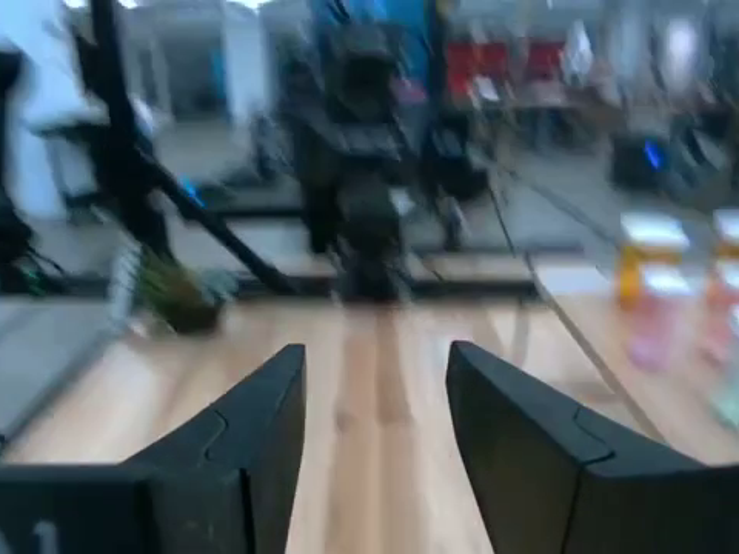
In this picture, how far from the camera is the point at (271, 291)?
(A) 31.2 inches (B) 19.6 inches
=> (A)
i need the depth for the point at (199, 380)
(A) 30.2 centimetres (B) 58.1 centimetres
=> (B)
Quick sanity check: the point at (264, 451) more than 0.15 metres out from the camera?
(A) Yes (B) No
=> (B)
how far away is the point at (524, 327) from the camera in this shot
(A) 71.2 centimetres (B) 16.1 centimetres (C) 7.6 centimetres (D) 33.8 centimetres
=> (A)
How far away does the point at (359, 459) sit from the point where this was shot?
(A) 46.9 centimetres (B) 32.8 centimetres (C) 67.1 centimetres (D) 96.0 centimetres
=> (A)
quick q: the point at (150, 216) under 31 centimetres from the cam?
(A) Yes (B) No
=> (B)
